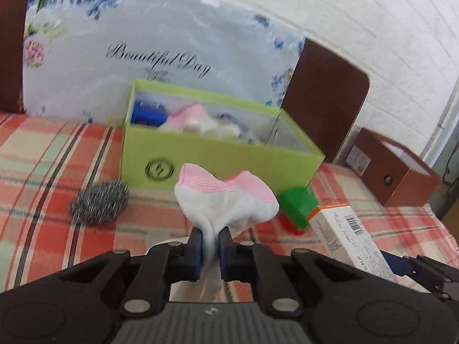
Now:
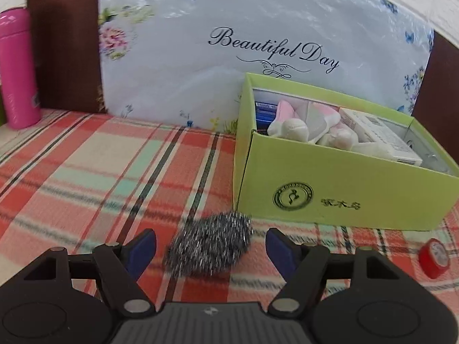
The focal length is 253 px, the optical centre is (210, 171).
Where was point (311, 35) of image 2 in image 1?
[188, 47]
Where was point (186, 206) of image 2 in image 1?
[85, 180]
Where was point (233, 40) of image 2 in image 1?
[125, 53]
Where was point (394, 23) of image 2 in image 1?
[264, 34]
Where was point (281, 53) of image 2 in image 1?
[162, 62]
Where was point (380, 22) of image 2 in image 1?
[250, 34]
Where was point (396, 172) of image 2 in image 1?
[240, 149]
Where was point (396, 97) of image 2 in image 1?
[264, 94]
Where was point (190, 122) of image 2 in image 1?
[90, 119]
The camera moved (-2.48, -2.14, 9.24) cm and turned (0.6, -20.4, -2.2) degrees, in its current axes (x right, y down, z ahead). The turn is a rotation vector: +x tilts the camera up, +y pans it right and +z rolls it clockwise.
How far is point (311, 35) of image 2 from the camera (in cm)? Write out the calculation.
Match in image 1: (188, 47)
Lens distortion: too large to triangulate
Estimated depth: about 26.9 cm
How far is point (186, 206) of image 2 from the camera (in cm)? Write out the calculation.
Match in image 1: (85, 180)
Lens distortion: too large to triangulate
Estimated depth: about 23.4 cm
